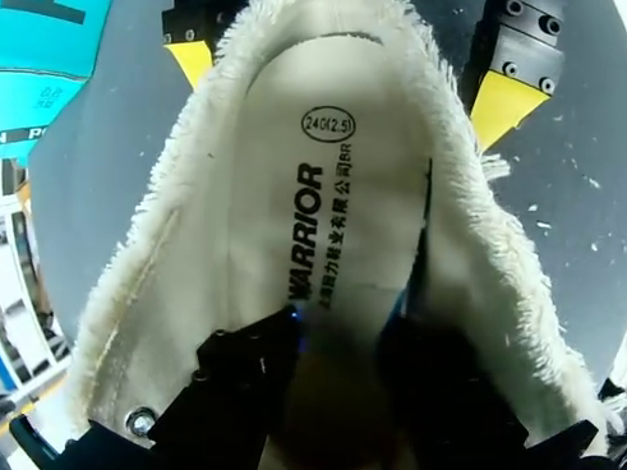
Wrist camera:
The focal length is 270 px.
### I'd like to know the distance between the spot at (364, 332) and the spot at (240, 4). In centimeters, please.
12.2 centimeters.

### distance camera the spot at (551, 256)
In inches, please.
3.4 inches.

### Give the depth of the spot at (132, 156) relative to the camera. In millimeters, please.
136 millimeters.

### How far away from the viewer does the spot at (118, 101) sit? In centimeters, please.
13.1 centimeters.

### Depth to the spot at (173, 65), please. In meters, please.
0.113 meters.

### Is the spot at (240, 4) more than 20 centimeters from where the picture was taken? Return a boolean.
False

